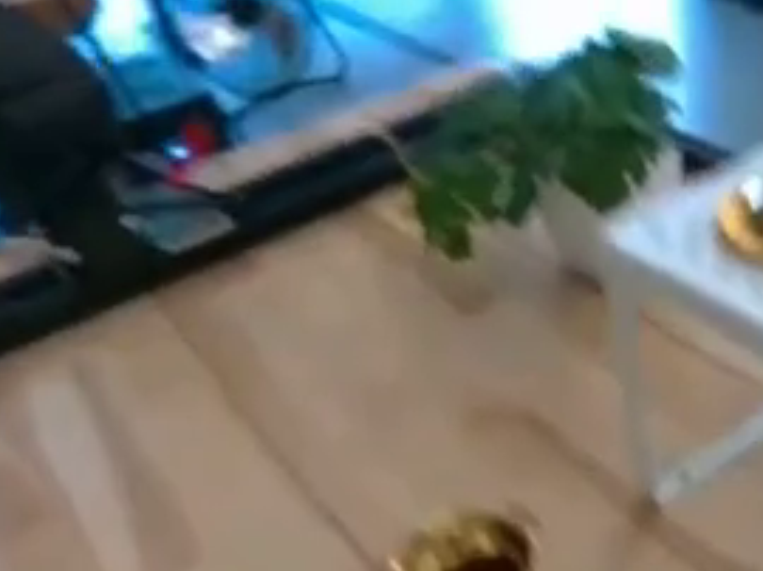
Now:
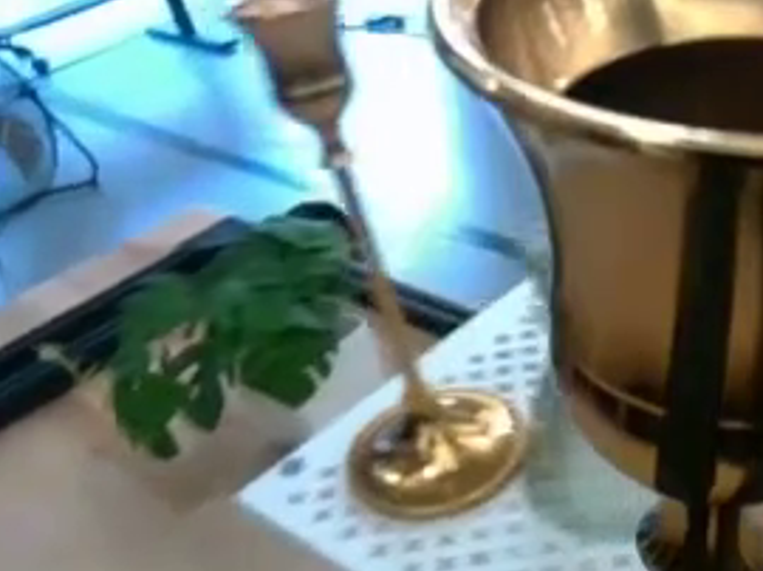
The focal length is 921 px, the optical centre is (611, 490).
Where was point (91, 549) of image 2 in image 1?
[382, 336]
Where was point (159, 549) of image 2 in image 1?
[446, 344]
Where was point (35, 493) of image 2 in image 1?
[330, 283]
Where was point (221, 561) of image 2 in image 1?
[506, 361]
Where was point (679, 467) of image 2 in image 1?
moved
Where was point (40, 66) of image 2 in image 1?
out of view
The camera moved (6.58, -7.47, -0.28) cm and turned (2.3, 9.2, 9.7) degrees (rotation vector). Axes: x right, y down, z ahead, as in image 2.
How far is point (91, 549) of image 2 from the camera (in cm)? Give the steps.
Match in image 1: (382, 336)
Lens distortion: small
With the camera's turn undone = (382, 336) rotated by (-2.3, -9.2, -9.7) degrees = (198, 422)
Parallax in y = 422 - 549 = -127 px
Pixels from centre = 422 - 490 = -68 px
Depth = (focal length * move down - pixels from centre * move ahead) / parallax = (921 * (-7.47) - (-68) * (-0.28)) / (-127) = (-6879.87 - 19.04) / (-127) = -6898.91 / (-127) = 54.3 cm
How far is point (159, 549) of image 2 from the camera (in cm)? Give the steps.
Match in image 1: (446, 344)
Lens distortion: small
With the camera's turn undone = (446, 344) rotated by (-2.3, -9.2, -9.7) degrees = (269, 420)
Parallax in y = 420 - 549 = -129 px
Pixels from centre = 420 - 490 = -70 px
Depth = (focal length * move down - pixels from centre * move ahead) / parallax = (921 * (-7.47) - (-70) * (-0.28)) / (-129) = (-6879.87 - 19.6) / (-129) = -6899.47 / (-129) = 53.5 cm
